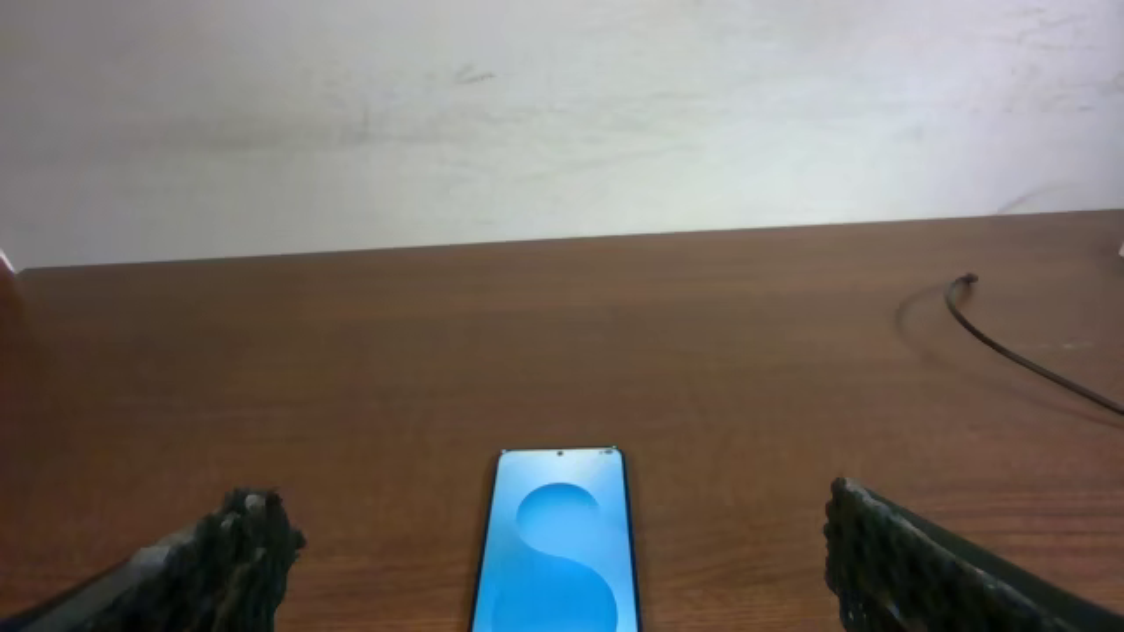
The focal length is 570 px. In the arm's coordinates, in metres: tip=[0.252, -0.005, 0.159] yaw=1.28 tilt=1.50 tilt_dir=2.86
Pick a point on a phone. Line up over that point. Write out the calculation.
Phone: pixel (555, 581)
Spot straight below the gripper: below the image
Error right in the image ≈ -0.008 m
Error up in the image ≈ 0.106 m
Image right, in the arm's axes = (cos(yaw), sin(yaw)) = (cos(1.28), sin(1.28)) = (0.287, 0.958)
Image up, in the arm's axes = (-sin(yaw), cos(yaw)) = (-0.958, 0.287)
Move = error right × image right + error up × image up = -0.008 × (0.287, 0.958) + 0.106 × (-0.958, 0.287) = (-0.104, 0.023) m
New position = tip + move = (0.252, -0.005) + (-0.104, 0.023) = (0.148, 0.018) m
Distance to move = √((-0.104)² + 0.023²) = 0.107 m
Lined up before moving (within 0.02 m)? 0.107 ≥ 0.02, so no
